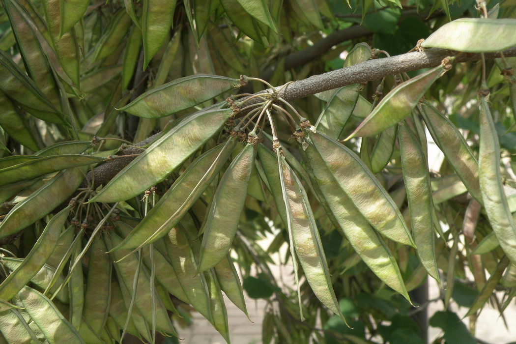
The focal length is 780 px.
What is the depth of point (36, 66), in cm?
45.9
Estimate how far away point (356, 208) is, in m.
0.398
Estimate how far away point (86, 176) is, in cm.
44.0
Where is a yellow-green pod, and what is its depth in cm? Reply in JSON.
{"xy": [308, 240], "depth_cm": 39.1}
